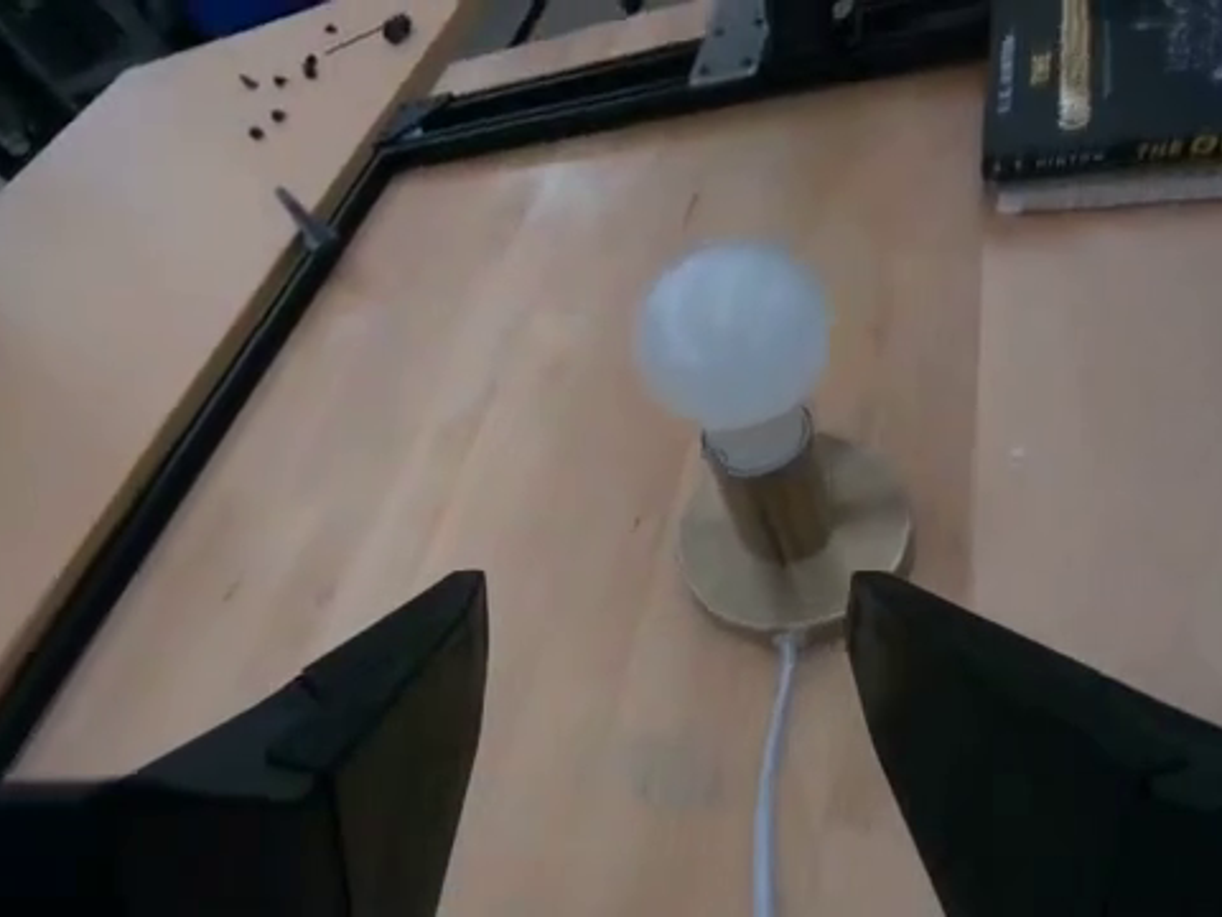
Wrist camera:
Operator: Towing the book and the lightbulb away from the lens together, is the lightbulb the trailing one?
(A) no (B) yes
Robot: B
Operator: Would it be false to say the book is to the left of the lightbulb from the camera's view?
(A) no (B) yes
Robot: B
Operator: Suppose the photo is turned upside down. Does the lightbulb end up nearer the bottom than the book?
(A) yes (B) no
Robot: B
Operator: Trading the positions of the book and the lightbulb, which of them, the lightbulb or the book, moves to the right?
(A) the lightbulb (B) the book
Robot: A
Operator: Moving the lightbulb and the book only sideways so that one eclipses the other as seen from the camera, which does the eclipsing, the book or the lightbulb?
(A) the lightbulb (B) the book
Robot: A
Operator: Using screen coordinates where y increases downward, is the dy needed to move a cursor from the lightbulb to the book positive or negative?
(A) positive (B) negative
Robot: B
